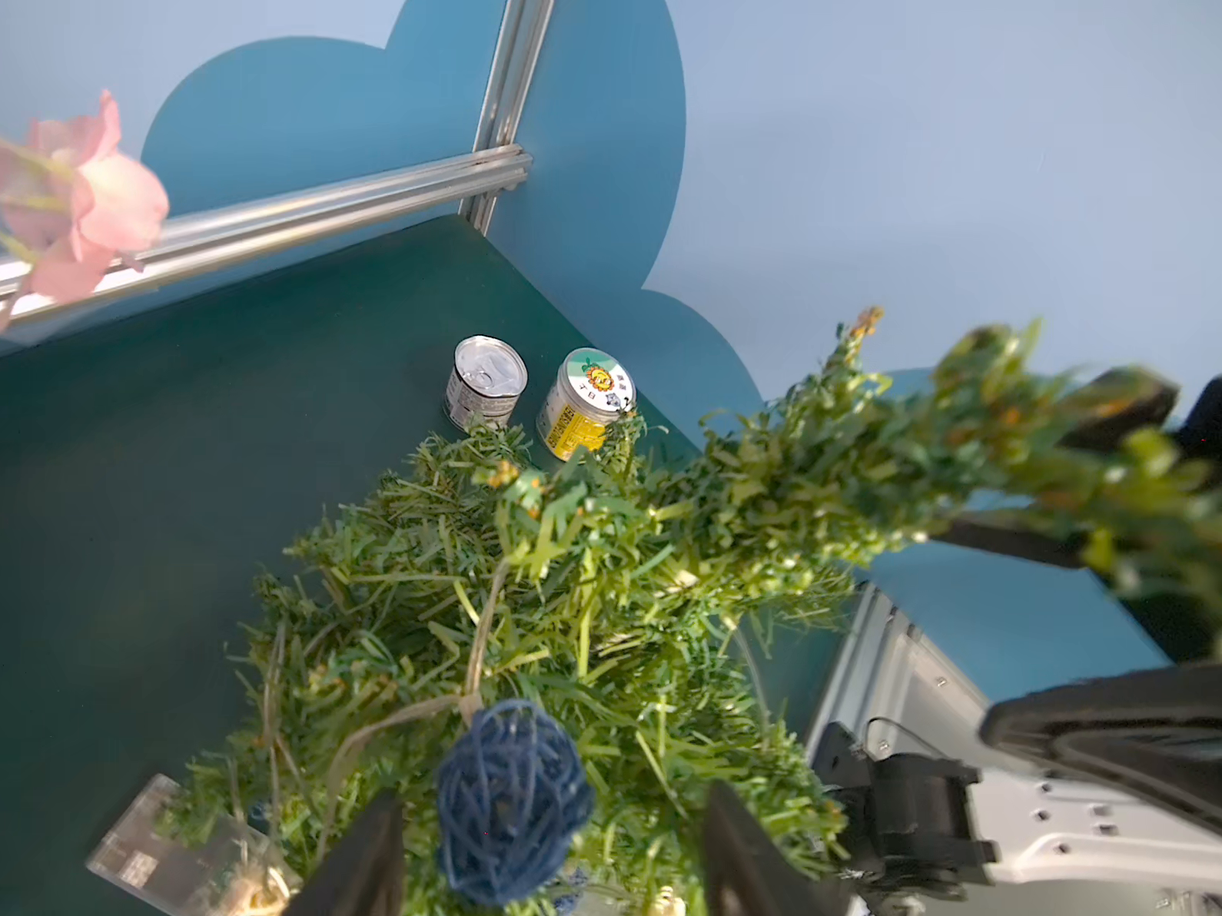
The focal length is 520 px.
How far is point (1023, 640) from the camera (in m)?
0.60
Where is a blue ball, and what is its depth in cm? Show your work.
Pixel: (510, 799)
Edges: (439, 766), (571, 842)
Apparent span = √((571 - 439)² + (842 - 766)²) = 152 px
Real span ≈ 2.6 cm
Distance = focal length · real span / apparent span = 520 · 2.6 / 152 = 8.9 cm
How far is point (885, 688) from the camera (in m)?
0.59
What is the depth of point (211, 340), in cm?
46.5
